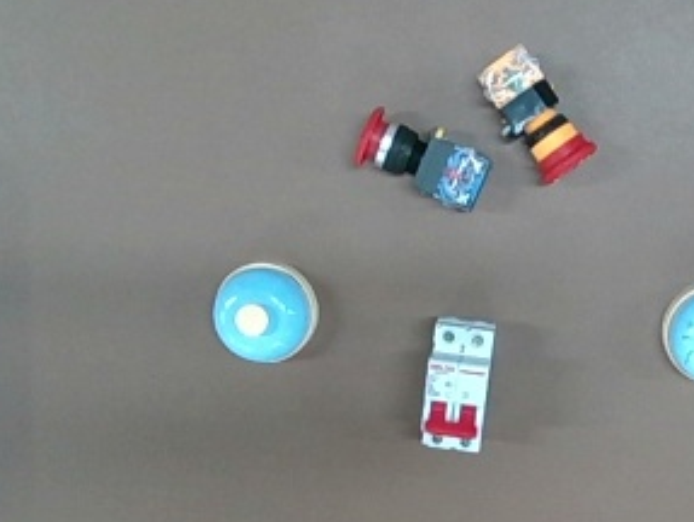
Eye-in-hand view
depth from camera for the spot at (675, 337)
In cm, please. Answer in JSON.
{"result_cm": 54.4}
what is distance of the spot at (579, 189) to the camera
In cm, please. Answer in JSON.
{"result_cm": 57.3}
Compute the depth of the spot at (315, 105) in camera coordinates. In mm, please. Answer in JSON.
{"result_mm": 599}
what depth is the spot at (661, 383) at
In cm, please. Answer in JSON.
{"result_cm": 57.6}
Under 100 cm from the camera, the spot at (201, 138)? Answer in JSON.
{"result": true}
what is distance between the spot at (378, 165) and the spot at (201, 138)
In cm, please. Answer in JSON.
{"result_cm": 11.9}
